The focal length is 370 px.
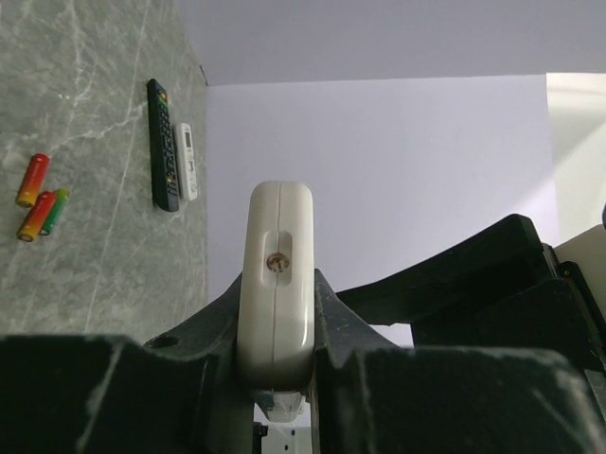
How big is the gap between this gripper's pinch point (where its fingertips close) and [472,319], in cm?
11.0

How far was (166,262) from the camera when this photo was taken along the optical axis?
55.9 centimetres

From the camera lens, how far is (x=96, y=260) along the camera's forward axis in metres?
0.360

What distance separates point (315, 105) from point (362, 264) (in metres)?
0.415

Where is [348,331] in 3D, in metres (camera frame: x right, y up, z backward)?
(0.011, -0.023, -0.083)

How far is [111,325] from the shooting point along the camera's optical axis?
38.3 centimetres

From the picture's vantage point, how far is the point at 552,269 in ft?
0.547

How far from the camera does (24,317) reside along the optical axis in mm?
261

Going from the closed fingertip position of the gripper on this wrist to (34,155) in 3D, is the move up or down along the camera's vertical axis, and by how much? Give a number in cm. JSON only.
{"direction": "up", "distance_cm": 7.4}

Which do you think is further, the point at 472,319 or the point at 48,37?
the point at 48,37

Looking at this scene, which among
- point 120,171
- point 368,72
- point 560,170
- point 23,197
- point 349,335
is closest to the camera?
point 349,335

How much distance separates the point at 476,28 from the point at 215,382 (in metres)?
0.939

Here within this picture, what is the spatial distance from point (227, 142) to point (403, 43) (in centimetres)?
46.6

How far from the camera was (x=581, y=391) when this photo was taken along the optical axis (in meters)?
0.032

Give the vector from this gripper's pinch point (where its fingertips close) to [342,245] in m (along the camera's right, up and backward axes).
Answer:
(0.101, -0.020, -0.726)

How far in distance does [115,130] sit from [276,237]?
40.0 cm

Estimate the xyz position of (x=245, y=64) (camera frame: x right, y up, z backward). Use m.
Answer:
(-0.133, 0.391, -0.876)

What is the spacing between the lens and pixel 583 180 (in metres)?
1.001

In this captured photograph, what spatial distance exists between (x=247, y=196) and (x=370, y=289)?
723 mm

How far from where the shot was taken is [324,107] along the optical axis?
935 millimetres

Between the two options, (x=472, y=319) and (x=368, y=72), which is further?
(x=368, y=72)

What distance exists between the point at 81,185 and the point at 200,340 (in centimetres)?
33.1

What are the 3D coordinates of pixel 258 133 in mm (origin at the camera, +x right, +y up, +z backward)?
(-108, 237, -918)

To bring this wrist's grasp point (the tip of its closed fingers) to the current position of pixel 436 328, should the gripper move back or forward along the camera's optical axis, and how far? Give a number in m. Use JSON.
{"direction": "forward", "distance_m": 0.065}

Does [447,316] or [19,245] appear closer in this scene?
[447,316]

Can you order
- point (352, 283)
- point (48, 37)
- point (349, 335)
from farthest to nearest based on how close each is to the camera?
point (352, 283) > point (48, 37) > point (349, 335)

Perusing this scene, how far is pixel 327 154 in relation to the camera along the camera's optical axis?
91.4 cm
